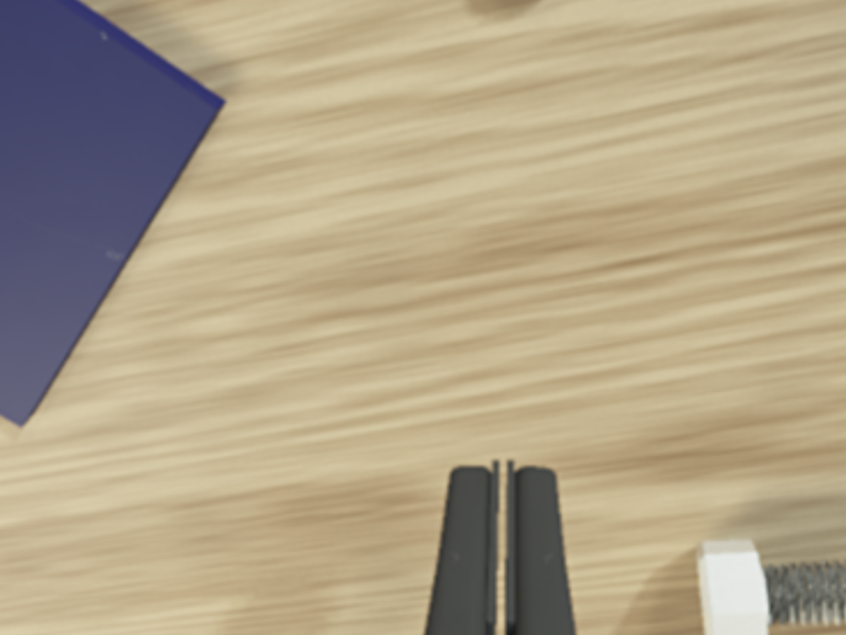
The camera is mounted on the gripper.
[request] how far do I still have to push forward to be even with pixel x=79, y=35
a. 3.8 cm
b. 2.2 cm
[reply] a. 3.8 cm
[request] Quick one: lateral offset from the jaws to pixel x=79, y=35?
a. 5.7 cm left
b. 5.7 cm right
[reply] a. 5.7 cm left
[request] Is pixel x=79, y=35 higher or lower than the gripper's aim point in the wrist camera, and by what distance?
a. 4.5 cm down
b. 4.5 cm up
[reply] b. 4.5 cm up
